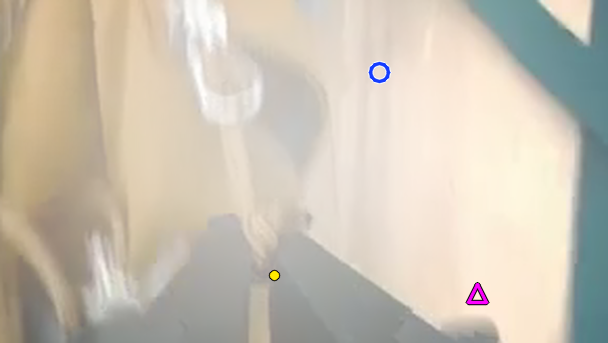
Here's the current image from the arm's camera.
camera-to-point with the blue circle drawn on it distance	27.7 cm
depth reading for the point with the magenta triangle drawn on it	23.9 cm
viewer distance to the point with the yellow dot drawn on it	8.6 cm
